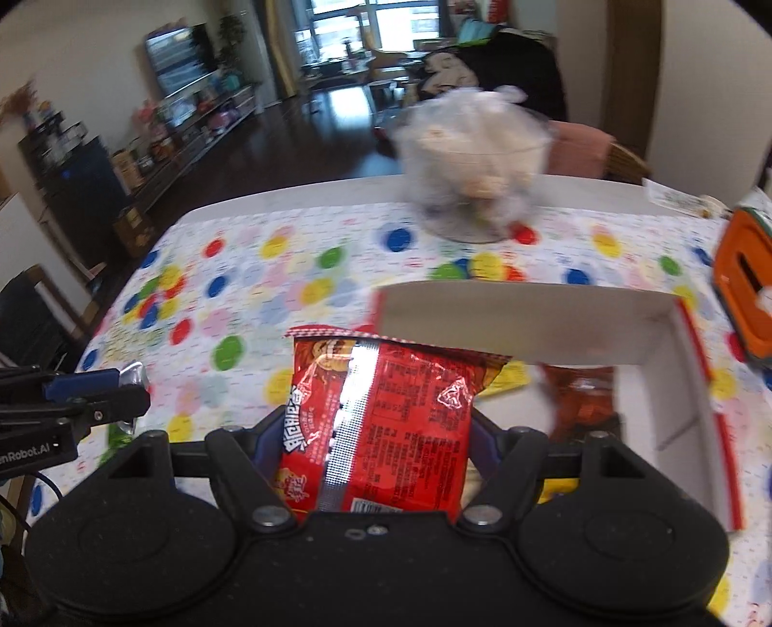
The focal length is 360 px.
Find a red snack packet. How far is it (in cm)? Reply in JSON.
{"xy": [379, 414], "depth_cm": 12.4}
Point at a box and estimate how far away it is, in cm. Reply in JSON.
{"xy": [644, 333], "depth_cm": 27.6}
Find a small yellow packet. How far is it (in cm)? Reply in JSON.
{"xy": [513, 377], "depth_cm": 32.3}
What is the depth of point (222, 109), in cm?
304.0
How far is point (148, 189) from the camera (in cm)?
213.3
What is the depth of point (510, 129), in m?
0.36
